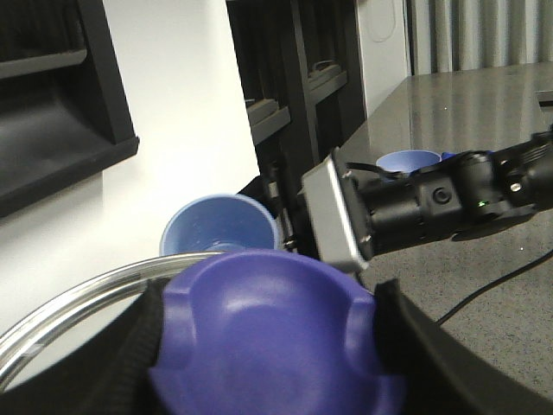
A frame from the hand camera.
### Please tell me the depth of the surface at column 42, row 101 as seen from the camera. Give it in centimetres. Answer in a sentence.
From where the picture was taken, the surface at column 42, row 101 is about 47.9 cm away.

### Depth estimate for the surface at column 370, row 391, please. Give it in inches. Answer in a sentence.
The camera sees the surface at column 370, row 391 at a depth of 3.9 in.

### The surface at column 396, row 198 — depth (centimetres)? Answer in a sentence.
From the lens, the surface at column 396, row 198 is about 33.7 cm away.

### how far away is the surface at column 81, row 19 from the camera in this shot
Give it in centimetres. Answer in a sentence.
The surface at column 81, row 19 is at a depth of 45.5 cm.

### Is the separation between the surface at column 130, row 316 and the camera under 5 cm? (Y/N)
N.

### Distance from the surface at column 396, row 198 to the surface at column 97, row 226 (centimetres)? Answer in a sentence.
From the surface at column 97, row 226 to the surface at column 396, row 198 it is 41.2 cm.

